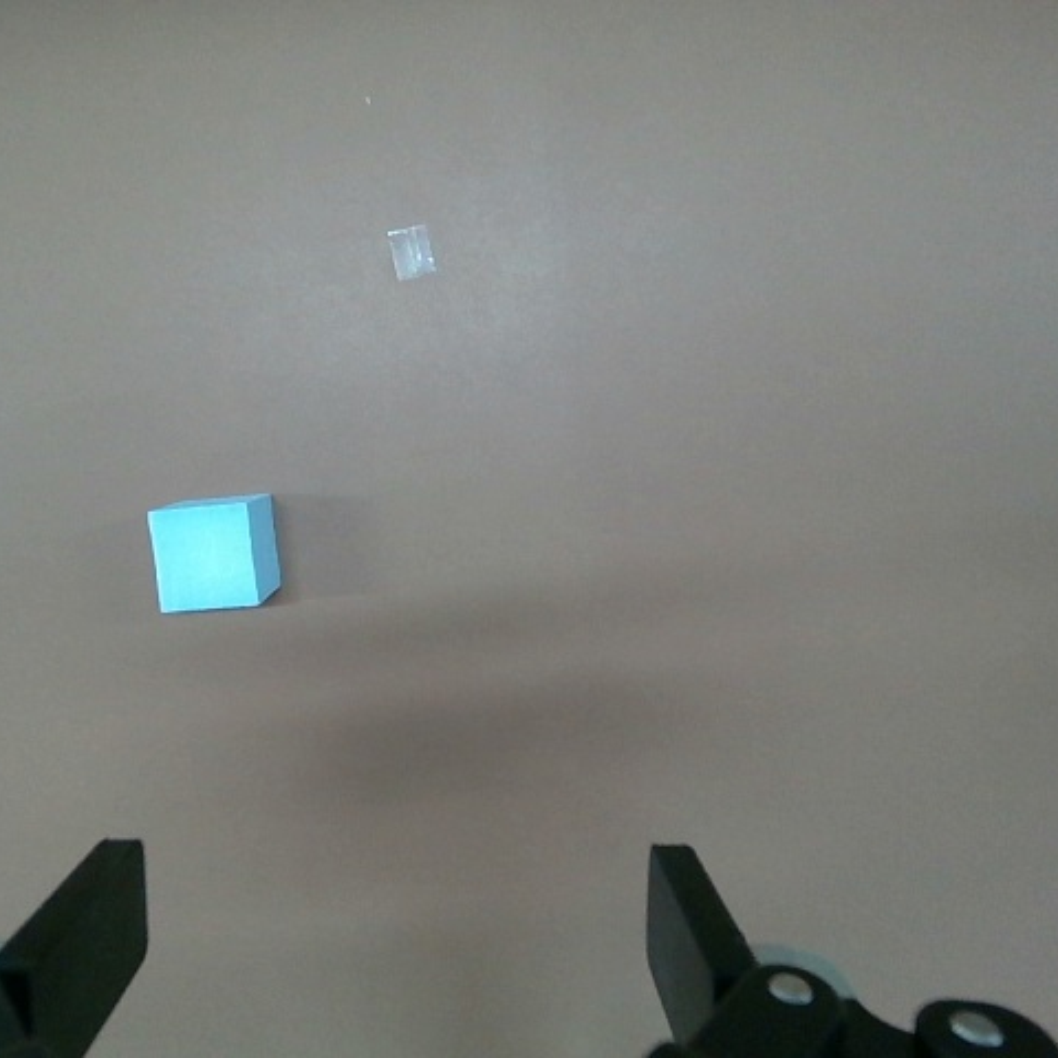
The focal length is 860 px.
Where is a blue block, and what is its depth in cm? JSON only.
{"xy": [214, 545], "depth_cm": 50.1}
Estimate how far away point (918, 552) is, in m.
0.547
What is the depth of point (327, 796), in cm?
58.3
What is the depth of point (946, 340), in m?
0.524
